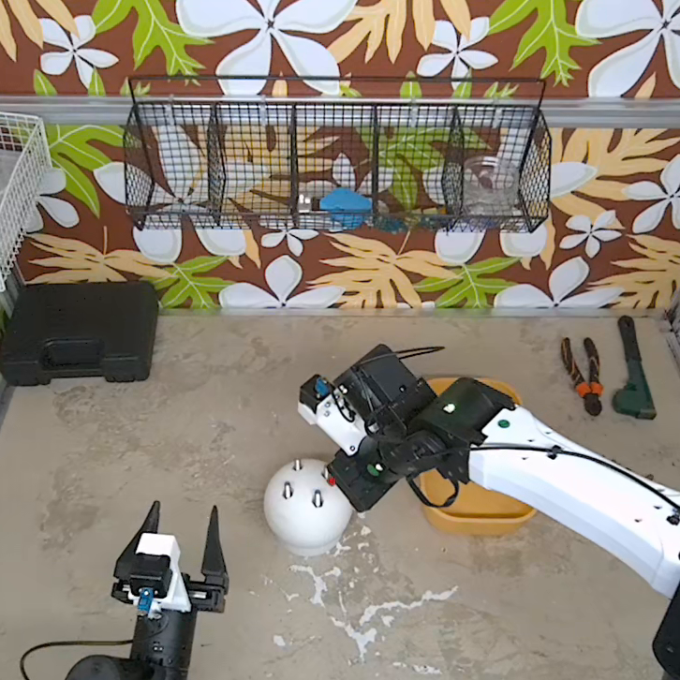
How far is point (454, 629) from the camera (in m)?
0.879
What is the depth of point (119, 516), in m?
0.988
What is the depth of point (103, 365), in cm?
108.9
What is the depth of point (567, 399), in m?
1.116
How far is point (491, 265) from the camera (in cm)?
119.6
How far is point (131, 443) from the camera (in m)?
1.057
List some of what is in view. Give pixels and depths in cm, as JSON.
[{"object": "orange handled pliers", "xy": [591, 391], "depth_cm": 110.8}, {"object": "black plastic tool case", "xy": [87, 331], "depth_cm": 120.6}, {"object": "green pipe wrench", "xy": [635, 398], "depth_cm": 110.2}]
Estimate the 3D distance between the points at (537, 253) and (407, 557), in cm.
57.5
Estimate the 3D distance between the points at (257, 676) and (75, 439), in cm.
46.8
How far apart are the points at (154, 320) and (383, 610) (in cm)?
63.2
